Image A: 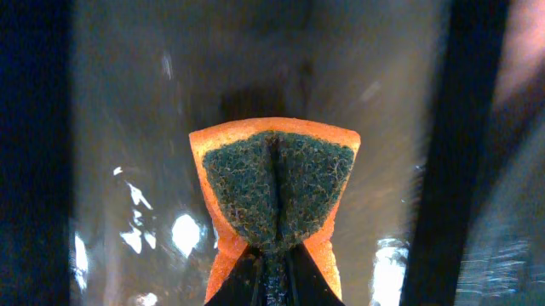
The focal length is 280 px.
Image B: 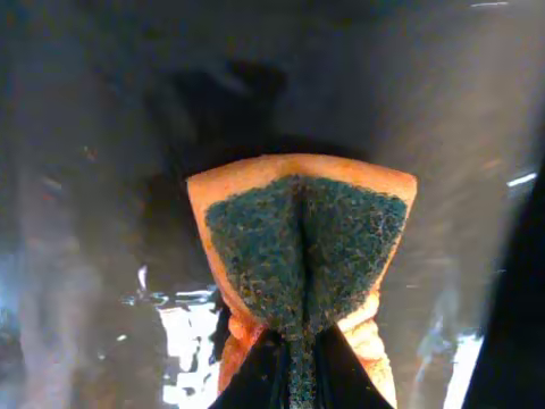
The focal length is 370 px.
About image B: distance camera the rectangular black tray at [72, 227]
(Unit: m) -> Around 0.113 m.
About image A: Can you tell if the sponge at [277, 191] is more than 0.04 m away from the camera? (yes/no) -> Yes.
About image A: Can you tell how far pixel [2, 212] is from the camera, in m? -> Around 0.108 m.
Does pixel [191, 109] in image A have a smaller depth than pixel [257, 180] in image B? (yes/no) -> No.
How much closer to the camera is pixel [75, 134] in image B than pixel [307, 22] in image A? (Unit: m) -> 0.033 m.
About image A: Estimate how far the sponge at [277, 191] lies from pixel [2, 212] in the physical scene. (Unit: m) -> Around 0.110 m.
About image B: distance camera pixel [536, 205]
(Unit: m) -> Around 0.121 m.
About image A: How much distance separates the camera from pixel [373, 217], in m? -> Around 0.156 m.
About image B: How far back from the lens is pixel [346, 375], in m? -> Around 0.063 m.
